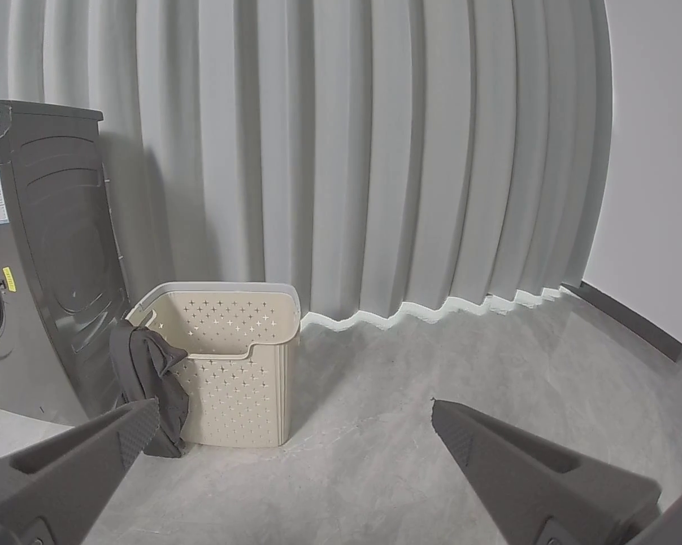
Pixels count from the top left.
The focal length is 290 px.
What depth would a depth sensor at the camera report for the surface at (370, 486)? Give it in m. About 0.605 m.
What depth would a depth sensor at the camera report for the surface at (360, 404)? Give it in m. About 0.842 m.
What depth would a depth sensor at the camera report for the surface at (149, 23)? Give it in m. About 0.635 m.
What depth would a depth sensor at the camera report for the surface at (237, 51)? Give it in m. About 0.732 m.
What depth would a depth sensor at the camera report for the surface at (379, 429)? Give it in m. About 0.766 m.
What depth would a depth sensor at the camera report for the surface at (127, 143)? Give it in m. About 0.783 m.
